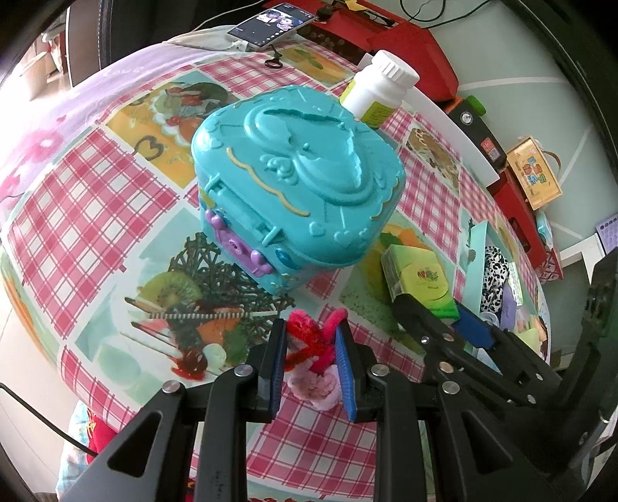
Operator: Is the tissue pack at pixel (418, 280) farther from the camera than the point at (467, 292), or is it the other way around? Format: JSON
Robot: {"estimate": "point at (467, 292)"}
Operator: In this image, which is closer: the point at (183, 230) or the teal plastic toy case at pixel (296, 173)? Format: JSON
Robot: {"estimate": "teal plastic toy case at pixel (296, 173)"}
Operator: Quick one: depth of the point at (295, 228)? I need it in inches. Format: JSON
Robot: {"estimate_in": 2.8}
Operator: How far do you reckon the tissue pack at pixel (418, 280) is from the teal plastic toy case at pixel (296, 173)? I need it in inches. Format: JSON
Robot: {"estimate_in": 5.0}
